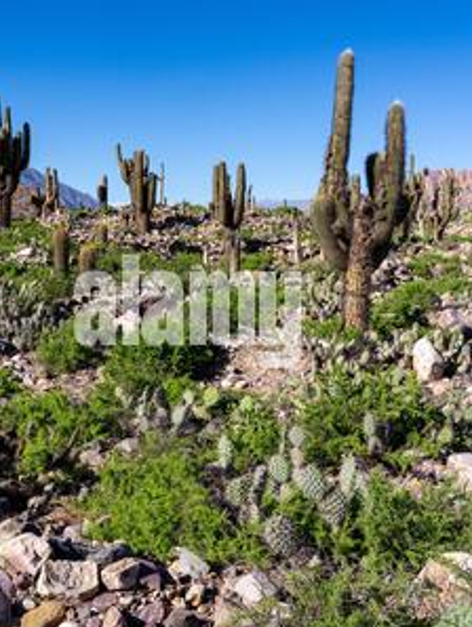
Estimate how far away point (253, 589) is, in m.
3.725
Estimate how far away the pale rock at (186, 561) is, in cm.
398.8
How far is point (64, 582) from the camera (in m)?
3.737
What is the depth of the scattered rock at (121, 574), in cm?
376.9
